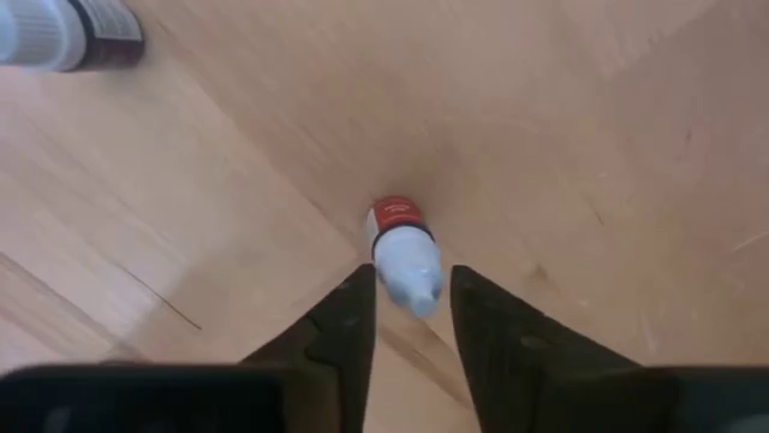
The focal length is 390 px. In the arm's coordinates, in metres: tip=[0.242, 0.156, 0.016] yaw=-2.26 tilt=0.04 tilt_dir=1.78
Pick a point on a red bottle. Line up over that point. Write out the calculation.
Red bottle: pixel (403, 250)
Going straight down, the gripper lands at: (423, 283)
Error right in the picture ≈ -0.006 m
Error up in the picture ≈ 0.012 m
Picture right, in the arm's axes = (cos(yaw), sin(yaw)) = (cos(-2.26), sin(-2.26)) = (-0.636, -0.772)
Picture up, in the arm's axes = (-sin(yaw), cos(yaw)) = (0.772, -0.636)
Move = error right × picture right + error up × picture up = -0.006 × (-0.636, -0.772) + 0.012 × (0.772, -0.636) = (0.013, -0.003) m
Target = tip + move = (0.242, 0.156) + (0.013, -0.003) = (0.255, 0.153) m
Distance to move = √(0.013² + (-0.003)²) = 0.013 m
Lined up already (within 0.02 m)? 0.013 < 0.02, so yes
